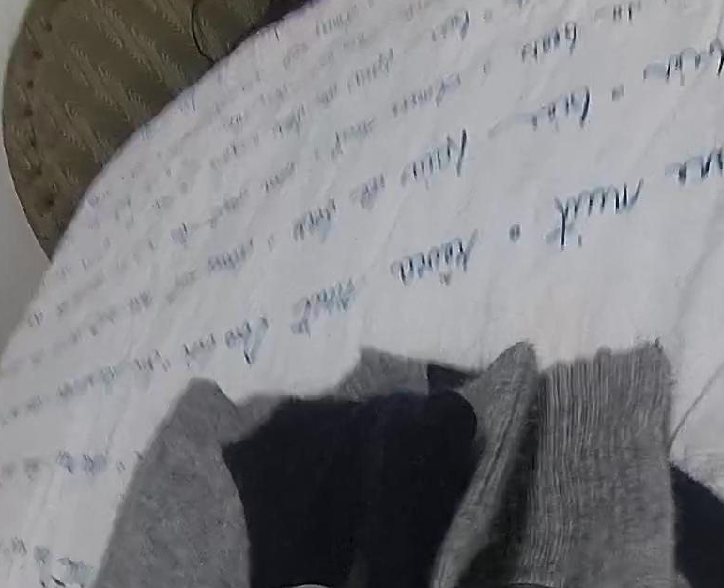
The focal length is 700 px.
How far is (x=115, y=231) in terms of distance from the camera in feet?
2.213

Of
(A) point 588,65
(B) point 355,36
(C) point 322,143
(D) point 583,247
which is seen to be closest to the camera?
(D) point 583,247

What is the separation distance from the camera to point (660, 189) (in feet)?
0.649

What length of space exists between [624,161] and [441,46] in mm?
190

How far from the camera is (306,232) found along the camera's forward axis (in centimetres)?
34.7

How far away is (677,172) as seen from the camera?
19.7 centimetres

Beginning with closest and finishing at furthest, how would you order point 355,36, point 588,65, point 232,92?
point 588,65 → point 355,36 → point 232,92

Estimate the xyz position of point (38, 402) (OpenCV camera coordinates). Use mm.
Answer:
(-272, 82, 541)

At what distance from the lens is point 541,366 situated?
187mm

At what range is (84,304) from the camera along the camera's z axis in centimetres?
60.4

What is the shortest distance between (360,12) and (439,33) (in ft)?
0.516

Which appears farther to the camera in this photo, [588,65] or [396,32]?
[396,32]

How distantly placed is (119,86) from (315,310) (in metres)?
0.802

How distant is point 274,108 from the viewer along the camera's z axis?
0.521 m

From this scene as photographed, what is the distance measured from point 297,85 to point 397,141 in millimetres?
212

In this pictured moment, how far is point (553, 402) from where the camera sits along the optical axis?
0.566 feet

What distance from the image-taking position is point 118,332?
480 mm

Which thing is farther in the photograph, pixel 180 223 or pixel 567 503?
pixel 180 223

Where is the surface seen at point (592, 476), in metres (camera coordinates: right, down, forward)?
(0.053, 0.041, 0.151)

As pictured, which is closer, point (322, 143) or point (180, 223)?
point (322, 143)

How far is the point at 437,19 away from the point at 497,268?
0.800 feet

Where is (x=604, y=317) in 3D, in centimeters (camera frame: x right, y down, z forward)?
(6.6, 0.5, 18.5)
